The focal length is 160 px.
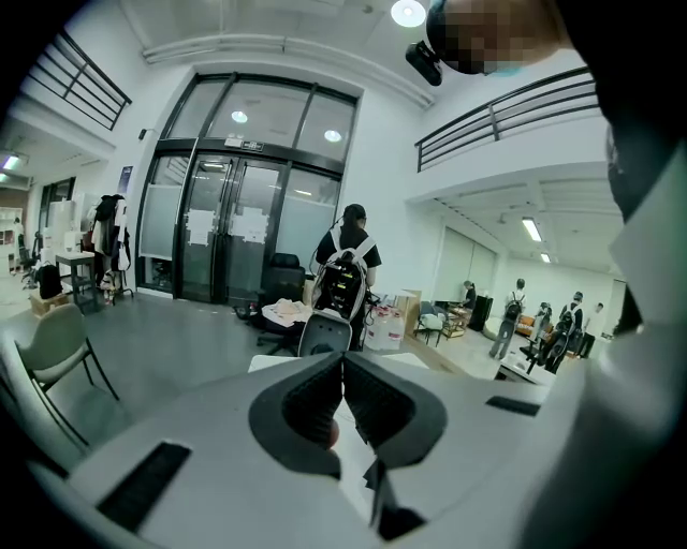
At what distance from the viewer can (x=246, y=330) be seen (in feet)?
6.057

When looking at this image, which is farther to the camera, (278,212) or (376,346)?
(278,212)

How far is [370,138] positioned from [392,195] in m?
1.083

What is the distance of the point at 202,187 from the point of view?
1880mm

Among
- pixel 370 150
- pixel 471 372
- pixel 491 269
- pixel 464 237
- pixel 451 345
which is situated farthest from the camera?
pixel 491 269

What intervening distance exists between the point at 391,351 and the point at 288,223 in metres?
2.448

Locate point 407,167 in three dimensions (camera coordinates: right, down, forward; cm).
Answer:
(118.9, -195.2, 256.8)

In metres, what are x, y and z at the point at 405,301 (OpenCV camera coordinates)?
(0.930, 0.432, 2.310)

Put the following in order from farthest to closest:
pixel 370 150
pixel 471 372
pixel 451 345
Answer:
pixel 451 345 > pixel 370 150 > pixel 471 372

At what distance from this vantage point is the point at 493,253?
153.75 inches

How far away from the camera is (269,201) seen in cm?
229.5

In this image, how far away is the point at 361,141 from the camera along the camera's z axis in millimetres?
2262

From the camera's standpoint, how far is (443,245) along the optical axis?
3.156 metres

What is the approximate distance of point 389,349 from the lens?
2032mm

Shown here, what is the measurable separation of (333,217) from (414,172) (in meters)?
1.802

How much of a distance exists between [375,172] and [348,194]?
2.139 feet

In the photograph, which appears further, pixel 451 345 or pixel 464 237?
pixel 464 237

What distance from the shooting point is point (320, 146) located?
235.2 centimetres

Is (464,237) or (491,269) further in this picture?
(491,269)

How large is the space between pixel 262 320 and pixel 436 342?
2995 mm

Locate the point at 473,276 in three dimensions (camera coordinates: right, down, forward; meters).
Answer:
(3.561, 0.083, 3.705)

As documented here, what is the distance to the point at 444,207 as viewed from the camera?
292.9cm

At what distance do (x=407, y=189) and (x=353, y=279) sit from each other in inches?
97.98
